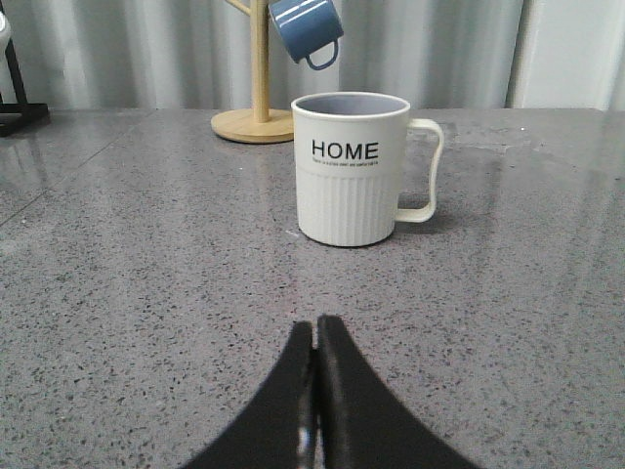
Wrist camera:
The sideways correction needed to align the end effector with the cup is 24 mm to the right.
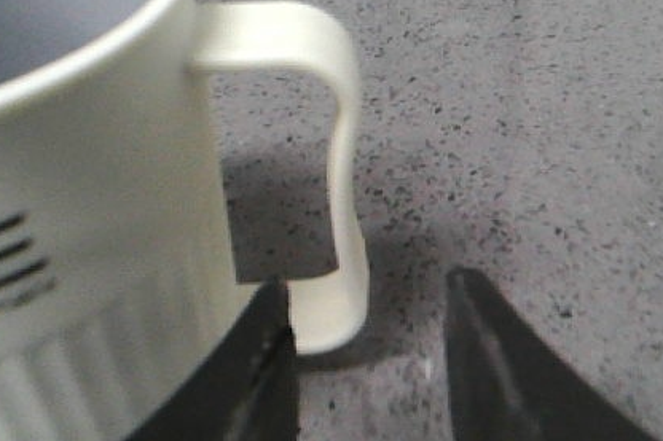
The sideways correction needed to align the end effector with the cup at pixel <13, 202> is 45 mm to the left.
